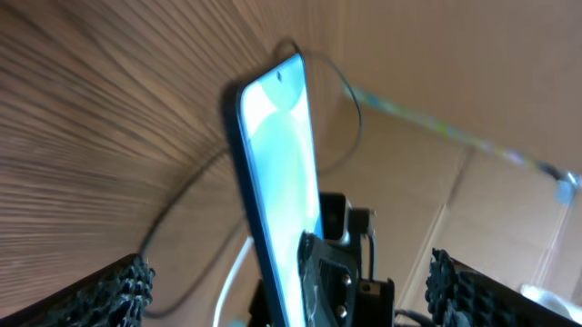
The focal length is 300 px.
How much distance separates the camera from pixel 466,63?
~63.4 cm
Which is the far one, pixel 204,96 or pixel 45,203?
pixel 204,96
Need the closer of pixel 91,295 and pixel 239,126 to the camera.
pixel 91,295
